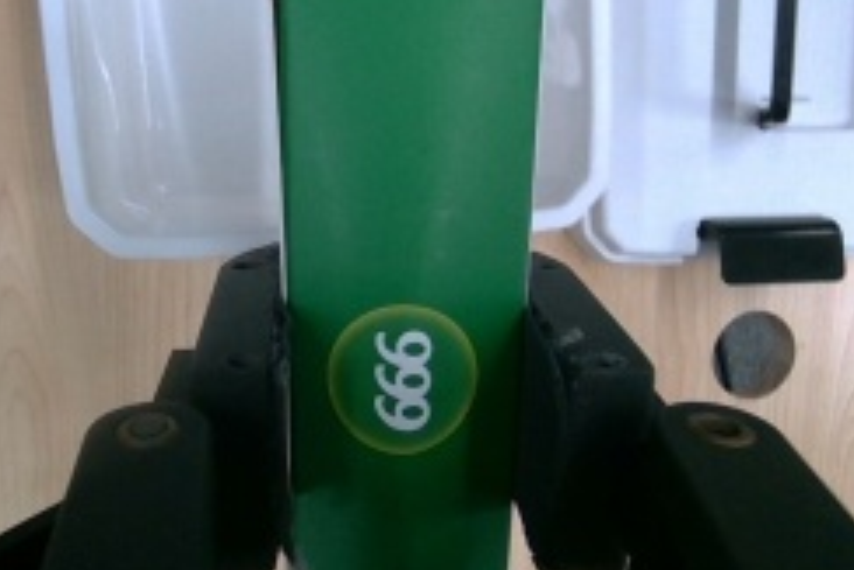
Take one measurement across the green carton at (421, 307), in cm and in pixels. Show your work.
True span ≈ 2.7 cm
Opposite edges: (292, 307), (523, 307)
Span in pixels = 523 - 292 = 231 px
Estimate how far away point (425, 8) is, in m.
0.08
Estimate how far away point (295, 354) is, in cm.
8.9
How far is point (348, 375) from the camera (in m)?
0.09
